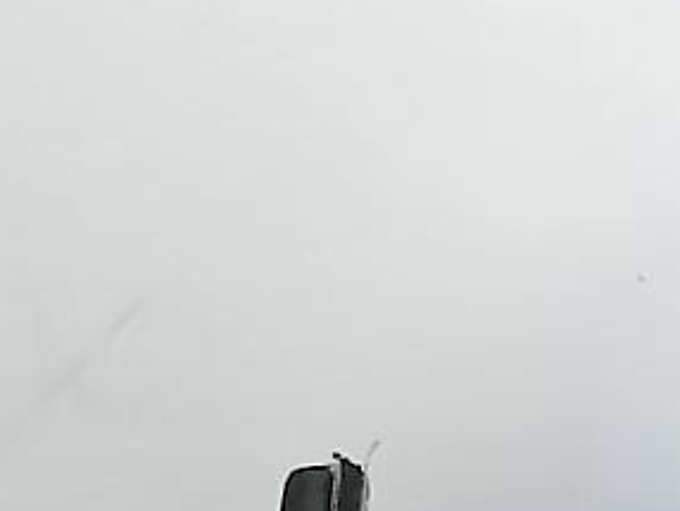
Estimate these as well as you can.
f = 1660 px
please estimate depth for the point at (46, 153)
Report lengths in cm. Answer in JSON.
Answer:
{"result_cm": 21.6}
What's the distance to the point at (112, 497) from the camera position? Report lengths in cm. Answer in JSON.
Answer:
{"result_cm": 20.0}
The point at (288, 417) and the point at (540, 405): distance? Report lengths in cm. Answer in JSON.
Answer:
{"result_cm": 3.1}
How far away does the point at (288, 417) sit from the point where this was shot? Report lengths in cm. Answer in JSON.
Answer:
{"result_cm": 20.1}
What's the depth to the point at (540, 405)? Report lengths in cm. Answer in JSON.
Answer:
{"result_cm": 19.7}
Depth estimate for the point at (500, 469), please. Report lengths in cm. Answer in JSON.
Answer:
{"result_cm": 19.6}
Roughly how far is the point at (500, 469) from the point at (46, 153) in the actual scene? Report lengths in cm. Answer in JSON.
Answer:
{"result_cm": 7.3}
